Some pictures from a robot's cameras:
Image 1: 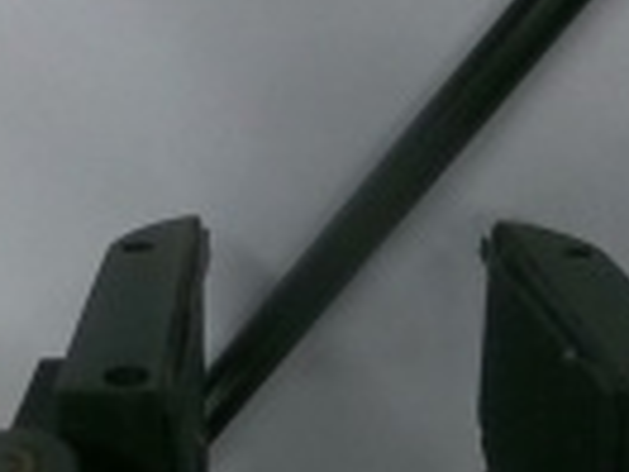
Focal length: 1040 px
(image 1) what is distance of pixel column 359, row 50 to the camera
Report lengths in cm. 11.0
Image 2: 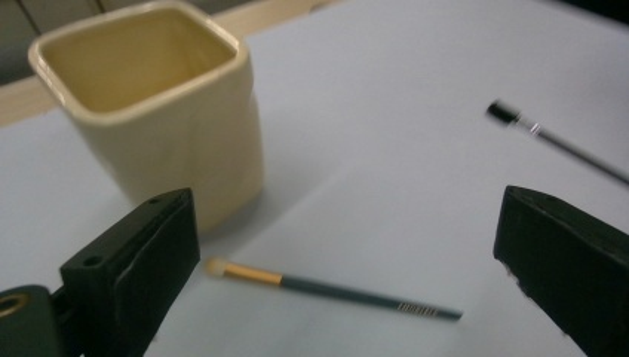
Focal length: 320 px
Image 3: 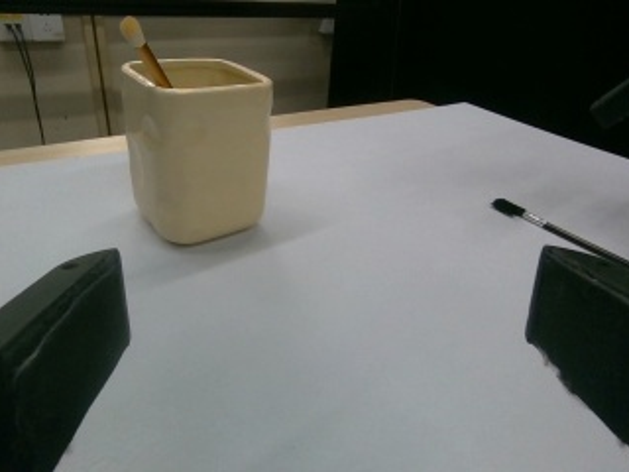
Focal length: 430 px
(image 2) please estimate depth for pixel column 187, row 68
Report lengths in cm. 20.8
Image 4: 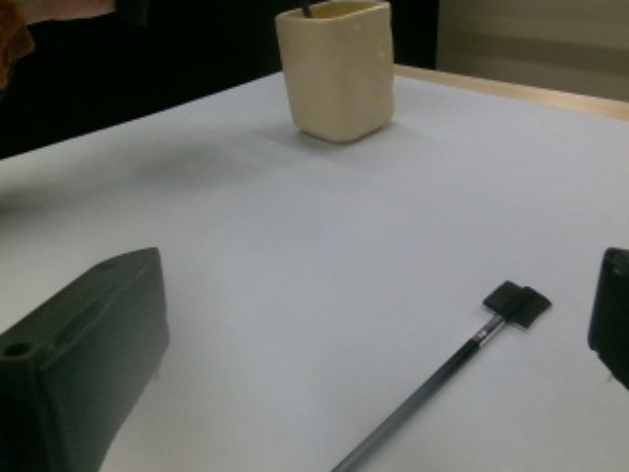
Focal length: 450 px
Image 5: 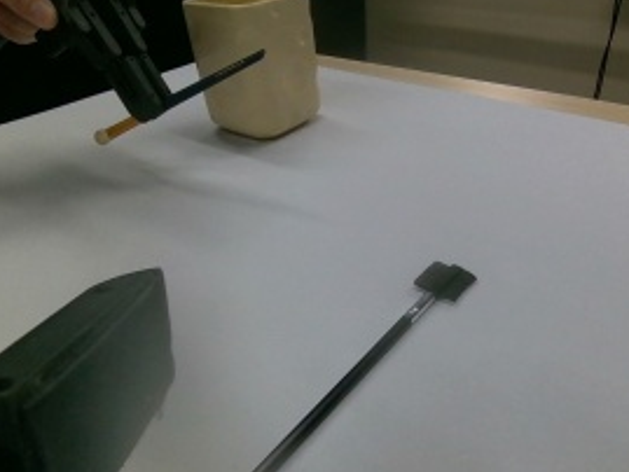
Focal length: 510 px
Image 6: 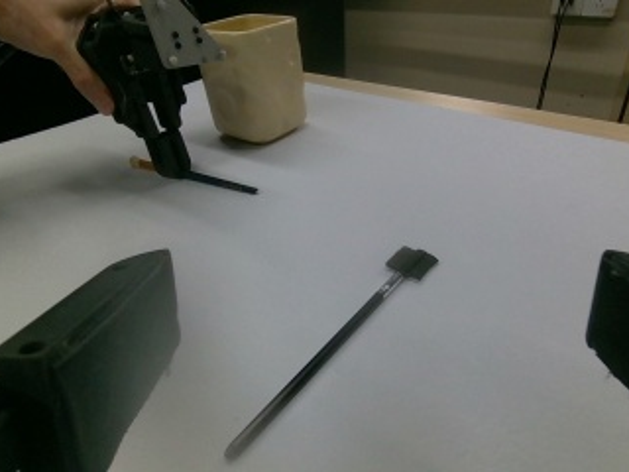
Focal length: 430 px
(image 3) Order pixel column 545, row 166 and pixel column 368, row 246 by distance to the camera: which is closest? pixel column 368, row 246
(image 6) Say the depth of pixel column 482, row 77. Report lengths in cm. 145.0
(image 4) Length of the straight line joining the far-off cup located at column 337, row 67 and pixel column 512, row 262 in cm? 22.0
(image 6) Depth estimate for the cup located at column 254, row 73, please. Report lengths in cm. 40.3
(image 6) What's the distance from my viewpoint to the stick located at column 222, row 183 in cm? 38.3
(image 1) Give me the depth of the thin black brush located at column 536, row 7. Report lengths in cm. 10.5
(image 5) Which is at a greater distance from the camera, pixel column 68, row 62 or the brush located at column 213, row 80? pixel column 68, row 62
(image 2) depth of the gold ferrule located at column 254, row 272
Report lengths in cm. 19.9
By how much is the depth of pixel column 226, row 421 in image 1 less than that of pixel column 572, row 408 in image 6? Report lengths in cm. 5.7
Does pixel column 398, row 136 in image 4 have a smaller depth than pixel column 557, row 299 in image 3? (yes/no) no
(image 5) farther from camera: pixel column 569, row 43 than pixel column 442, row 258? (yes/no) yes
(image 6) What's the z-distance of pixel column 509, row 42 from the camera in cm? 133.9
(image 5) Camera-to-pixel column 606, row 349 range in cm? 21.2
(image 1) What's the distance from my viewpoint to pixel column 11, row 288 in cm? 12.2
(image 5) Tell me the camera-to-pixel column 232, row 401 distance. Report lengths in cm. 22.1
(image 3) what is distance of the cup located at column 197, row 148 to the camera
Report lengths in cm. 25.6
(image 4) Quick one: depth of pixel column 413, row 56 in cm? 131.0
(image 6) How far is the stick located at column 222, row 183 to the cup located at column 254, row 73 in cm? 11.0
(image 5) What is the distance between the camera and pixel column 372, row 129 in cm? 44.7
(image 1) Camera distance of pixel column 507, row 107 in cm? 10.9
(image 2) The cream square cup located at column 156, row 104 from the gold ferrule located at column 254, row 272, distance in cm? 11.5
